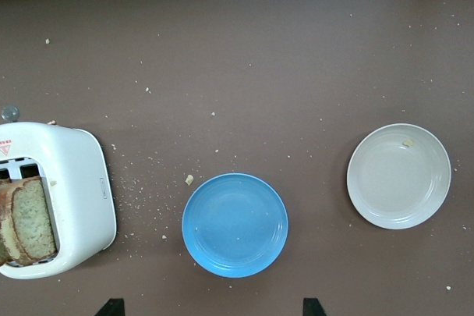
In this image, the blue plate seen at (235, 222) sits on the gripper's right.
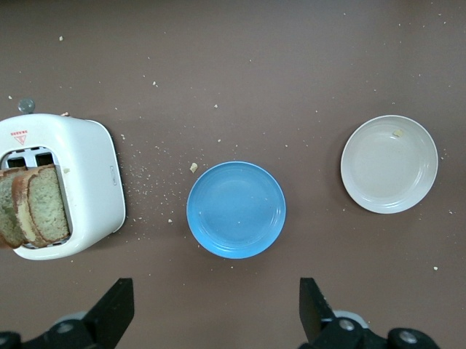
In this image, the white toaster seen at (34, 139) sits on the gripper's left.
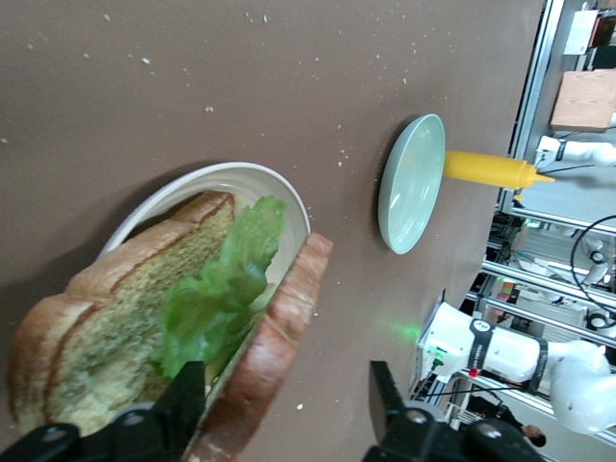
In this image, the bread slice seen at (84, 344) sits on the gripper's left.
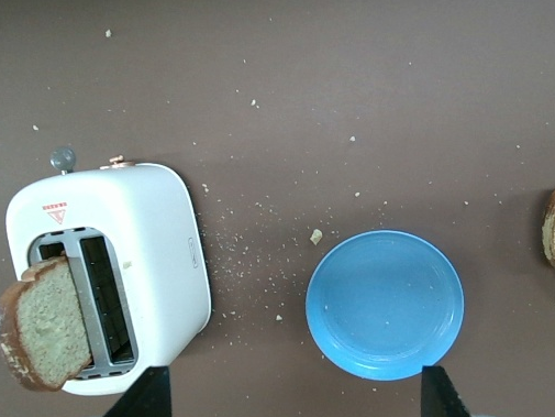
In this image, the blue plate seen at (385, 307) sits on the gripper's right.
